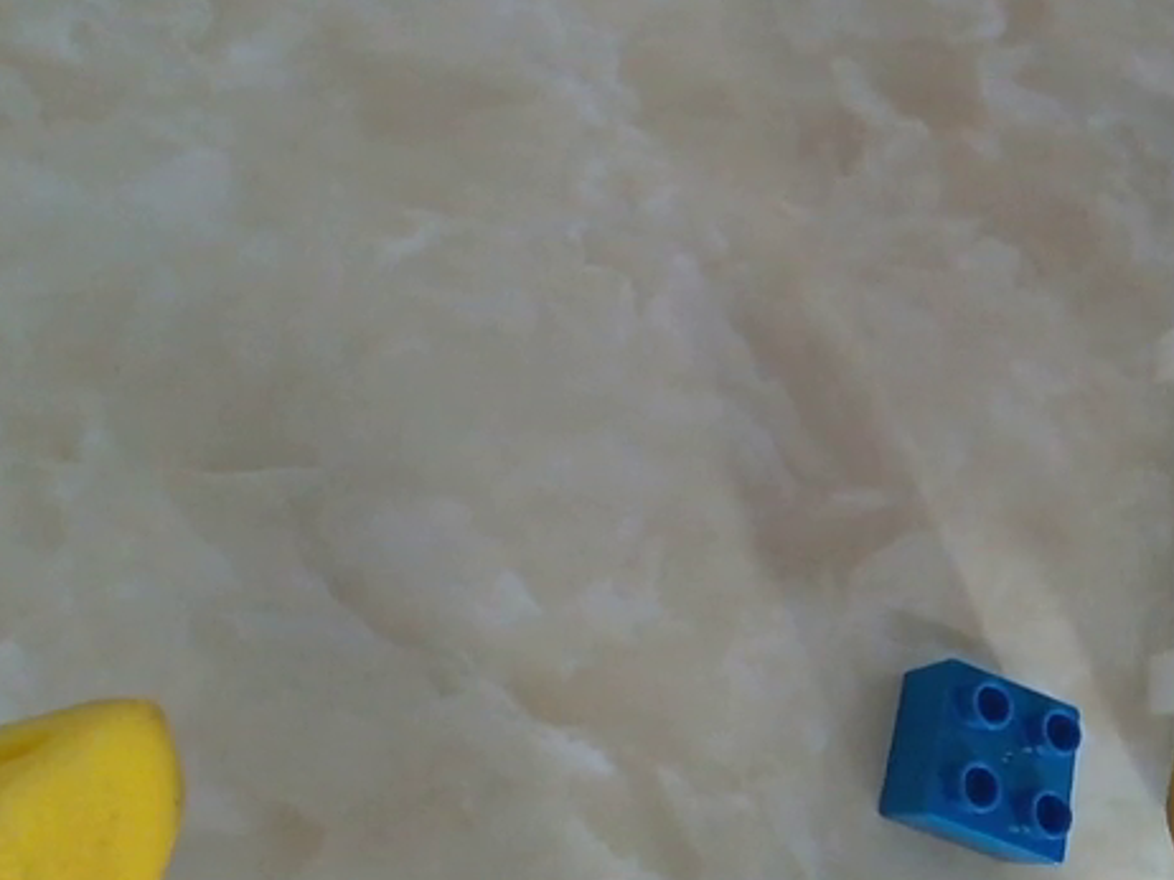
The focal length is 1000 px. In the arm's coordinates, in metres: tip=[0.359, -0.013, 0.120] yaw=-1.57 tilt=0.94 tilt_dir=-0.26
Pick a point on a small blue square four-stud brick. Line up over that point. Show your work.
Small blue square four-stud brick: pixel (984, 761)
Going straight down, the gripper lands at: (485, 808)
Gap right in the image ≈ 0.095 m
Gap up in the image ≈ 0.009 m
Image right, in the arm's axes = (cos(yaw), sin(yaw)) = (cos(-1.57), sin(-1.57)) = (0.001, -1.000)
Image up, in the arm's axes = (-sin(yaw), cos(yaw)) = (1.000, 0.001)
Move = gap right × image right + gap up × image up = 0.095 × (0.001, -1.000) + 0.009 × (1.000, 0.001) = (0.009, -0.095) m
New position = tip + move = (0.359, -0.013) + (0.009, -0.095) = (0.368, -0.108) m
Length of the move = √(0.009² + (-0.095)²) = 0.095 m
Already lined up (within 0.02 m)? 0.095 ≥ 0.02, so no
